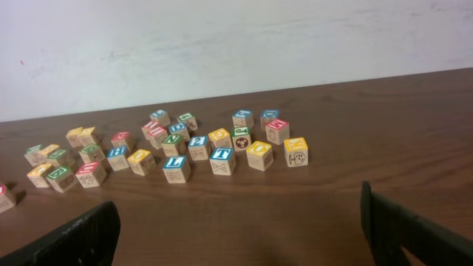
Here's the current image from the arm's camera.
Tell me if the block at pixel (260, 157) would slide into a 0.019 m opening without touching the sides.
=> nope
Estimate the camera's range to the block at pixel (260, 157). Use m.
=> 0.351 m
